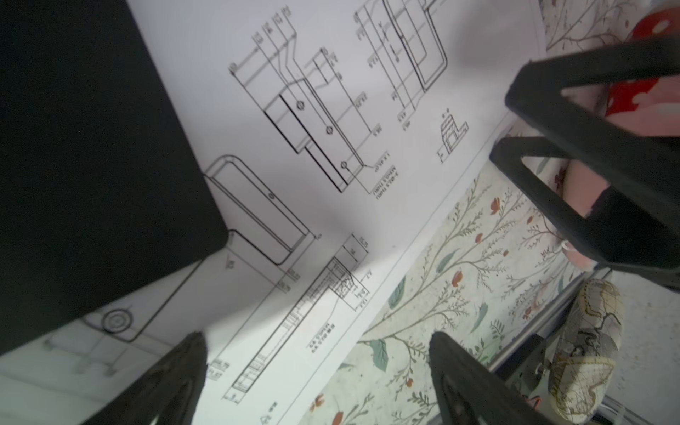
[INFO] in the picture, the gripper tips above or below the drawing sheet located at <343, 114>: below
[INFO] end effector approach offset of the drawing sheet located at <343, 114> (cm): 4.7
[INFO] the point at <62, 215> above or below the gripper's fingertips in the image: above
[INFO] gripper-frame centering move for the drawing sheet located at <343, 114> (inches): right: 0.4; up: 3.0
